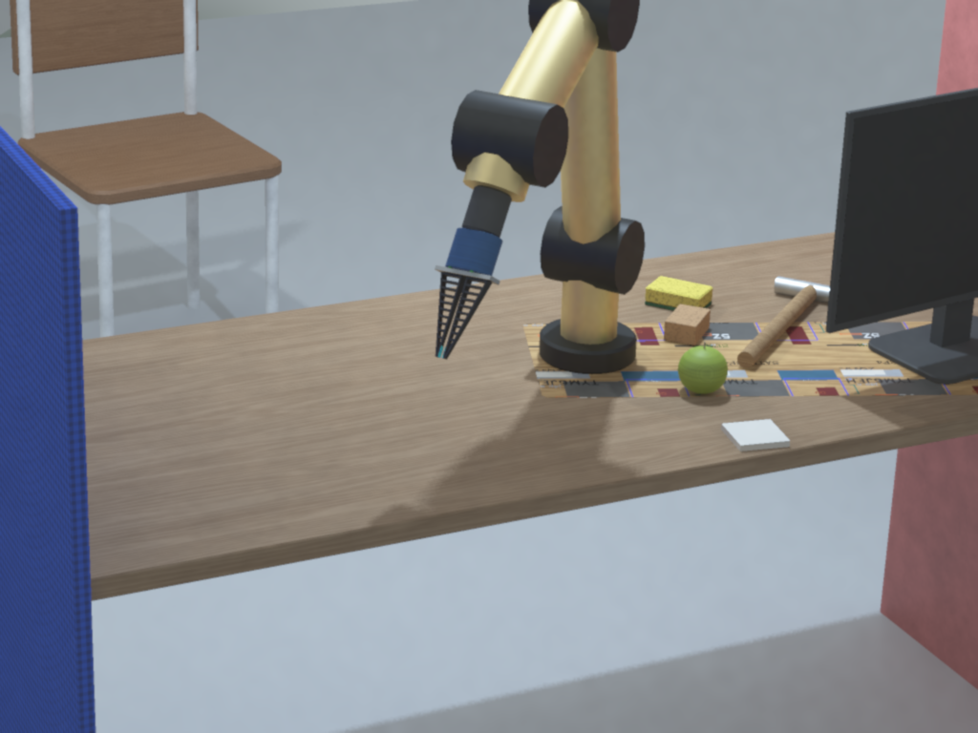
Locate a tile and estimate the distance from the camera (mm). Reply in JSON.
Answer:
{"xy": [754, 435], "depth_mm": 3242}

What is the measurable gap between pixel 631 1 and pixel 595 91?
12.6 cm

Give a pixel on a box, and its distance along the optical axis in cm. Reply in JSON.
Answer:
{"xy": [687, 324], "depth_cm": 353.3}

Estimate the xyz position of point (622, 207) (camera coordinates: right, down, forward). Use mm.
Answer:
(341, -407, 6319)

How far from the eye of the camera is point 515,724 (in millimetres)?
3990

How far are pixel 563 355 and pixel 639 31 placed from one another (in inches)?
180.88

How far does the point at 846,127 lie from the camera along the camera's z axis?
3.271 meters

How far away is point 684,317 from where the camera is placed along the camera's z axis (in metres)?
3.559

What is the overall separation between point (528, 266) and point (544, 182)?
2.839 metres

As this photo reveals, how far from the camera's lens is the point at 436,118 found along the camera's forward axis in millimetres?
6960

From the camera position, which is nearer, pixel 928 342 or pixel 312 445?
pixel 312 445

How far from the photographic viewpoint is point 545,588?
14.502 ft

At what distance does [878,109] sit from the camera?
3287 mm

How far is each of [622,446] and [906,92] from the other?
14.339 feet

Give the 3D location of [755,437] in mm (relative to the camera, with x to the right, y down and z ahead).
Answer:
(350, 93, 3236)

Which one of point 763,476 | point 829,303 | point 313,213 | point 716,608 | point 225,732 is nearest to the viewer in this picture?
point 829,303

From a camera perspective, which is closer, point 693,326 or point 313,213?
point 693,326

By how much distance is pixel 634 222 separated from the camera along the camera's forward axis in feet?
11.137

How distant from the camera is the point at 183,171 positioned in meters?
5.051
